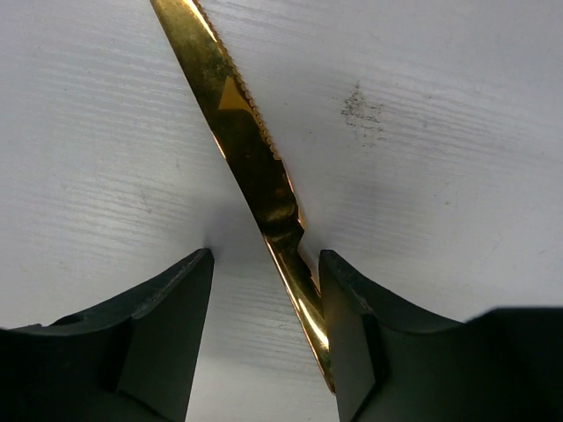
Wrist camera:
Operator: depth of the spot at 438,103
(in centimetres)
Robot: 12.7
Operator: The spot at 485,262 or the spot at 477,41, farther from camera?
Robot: spot at 485,262
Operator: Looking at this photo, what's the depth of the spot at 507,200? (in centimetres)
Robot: 14.5
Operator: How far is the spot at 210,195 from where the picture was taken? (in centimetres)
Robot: 13.7
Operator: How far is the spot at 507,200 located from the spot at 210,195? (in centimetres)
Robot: 12.5
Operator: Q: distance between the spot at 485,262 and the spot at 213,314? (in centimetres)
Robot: 12.8
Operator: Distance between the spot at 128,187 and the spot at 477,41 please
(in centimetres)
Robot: 13.8
